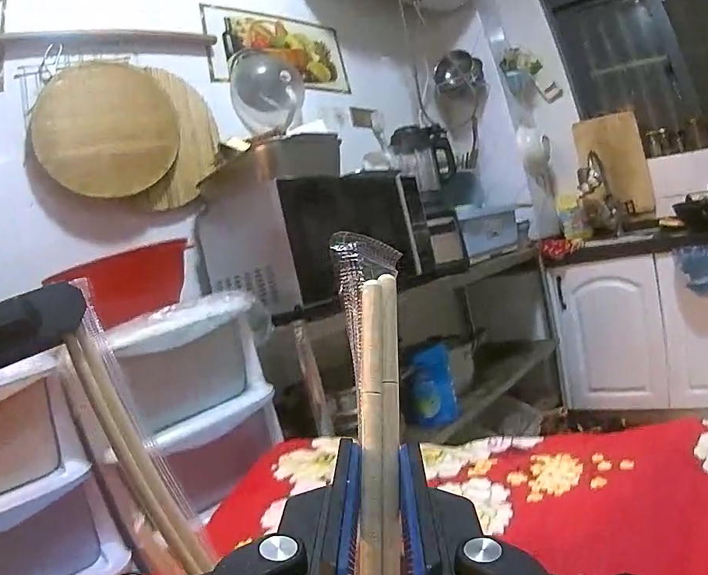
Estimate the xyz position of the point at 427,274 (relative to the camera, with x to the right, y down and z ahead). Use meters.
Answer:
(0.186, -0.034, 1.215)

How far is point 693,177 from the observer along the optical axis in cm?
168.5

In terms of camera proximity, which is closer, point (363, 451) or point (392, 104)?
point (363, 451)

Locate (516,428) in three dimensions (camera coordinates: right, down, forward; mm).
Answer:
(509, 433, 1388)

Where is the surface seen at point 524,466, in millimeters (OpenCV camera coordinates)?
(202, 209, 513)

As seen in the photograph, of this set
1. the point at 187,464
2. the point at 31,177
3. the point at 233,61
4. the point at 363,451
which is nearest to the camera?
the point at 363,451

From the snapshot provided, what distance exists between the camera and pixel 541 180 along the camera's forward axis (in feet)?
6.84

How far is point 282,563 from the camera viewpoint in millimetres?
71

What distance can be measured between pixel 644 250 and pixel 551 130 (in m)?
0.91

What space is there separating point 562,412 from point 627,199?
106.6 cm

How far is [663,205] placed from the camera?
5.908 feet

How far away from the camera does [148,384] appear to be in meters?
0.69

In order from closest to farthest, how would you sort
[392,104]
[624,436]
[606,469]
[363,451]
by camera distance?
[363,451]
[606,469]
[624,436]
[392,104]

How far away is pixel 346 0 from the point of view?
5.623 ft

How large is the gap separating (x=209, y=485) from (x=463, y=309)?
143.2 centimetres

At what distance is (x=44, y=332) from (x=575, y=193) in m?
2.29

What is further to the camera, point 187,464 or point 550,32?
point 550,32

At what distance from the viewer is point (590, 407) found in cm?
168.7

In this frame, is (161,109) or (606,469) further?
(161,109)

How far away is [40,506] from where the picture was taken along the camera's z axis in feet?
1.72

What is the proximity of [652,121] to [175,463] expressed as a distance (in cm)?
235.5

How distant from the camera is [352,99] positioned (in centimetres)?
166.2

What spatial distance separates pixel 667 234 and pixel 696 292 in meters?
0.25
